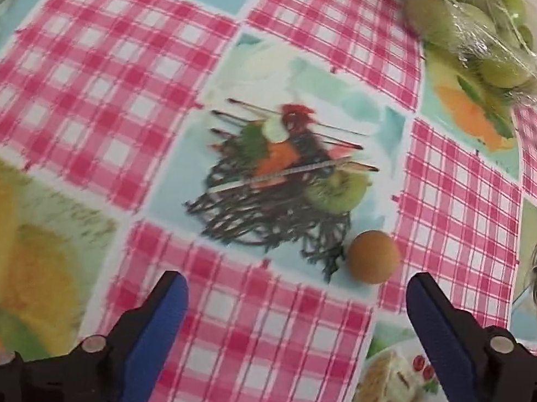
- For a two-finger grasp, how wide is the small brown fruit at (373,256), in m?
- 0.027 m.
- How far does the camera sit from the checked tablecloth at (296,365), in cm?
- 14.3 cm.
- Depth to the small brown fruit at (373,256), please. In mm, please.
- 151 mm.
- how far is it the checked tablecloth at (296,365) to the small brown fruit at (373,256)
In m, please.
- 0.064 m.
